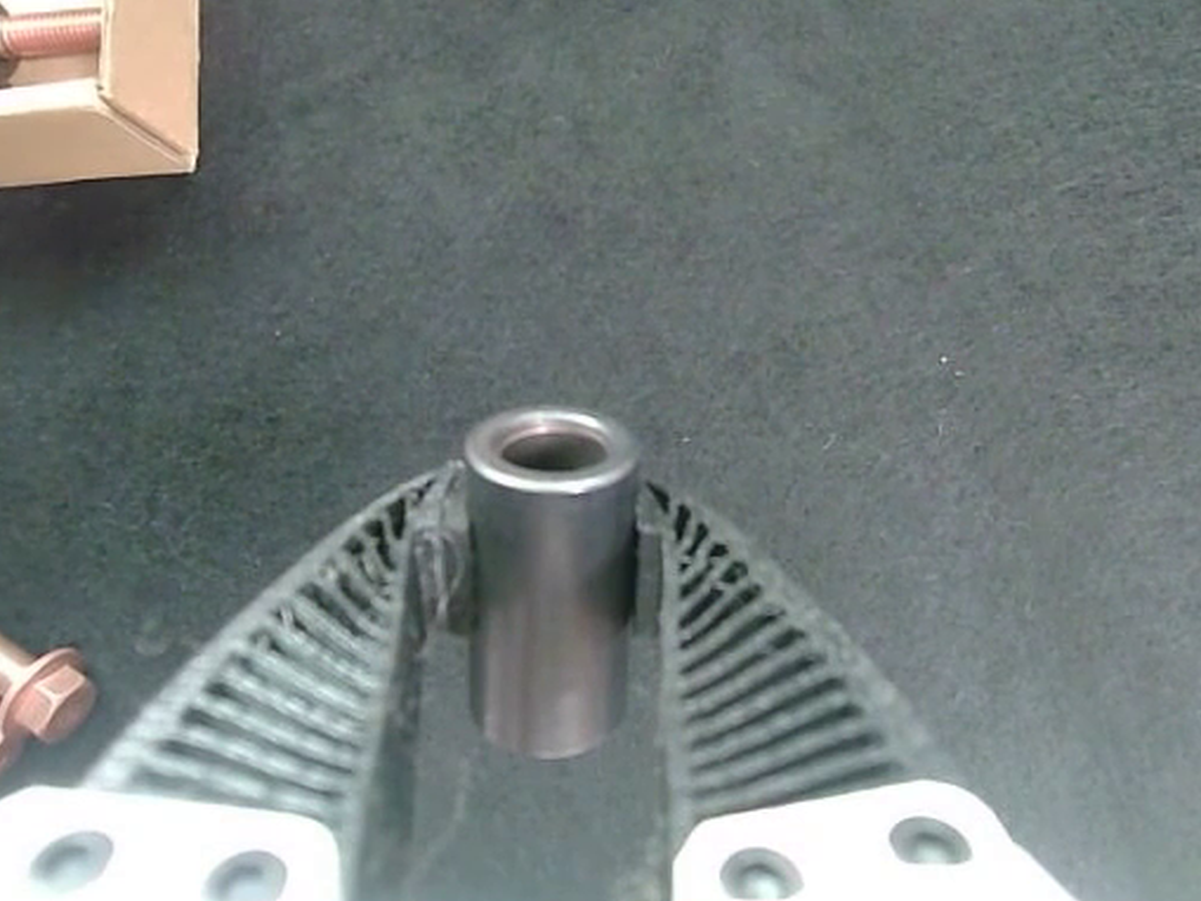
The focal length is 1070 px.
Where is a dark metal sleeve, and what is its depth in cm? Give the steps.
Location: (548, 609)
Endpoints: (552, 409), (552, 758)
Size in pixels = 758 - 409 = 349 px
Physical size ~ 4.1 cm
Depth = focal length * physical size / size in pixels = 1070 * 4.1 / 349 = 12.6 cm
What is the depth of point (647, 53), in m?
0.251
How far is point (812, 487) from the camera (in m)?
0.229
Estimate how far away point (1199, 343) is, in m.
0.222
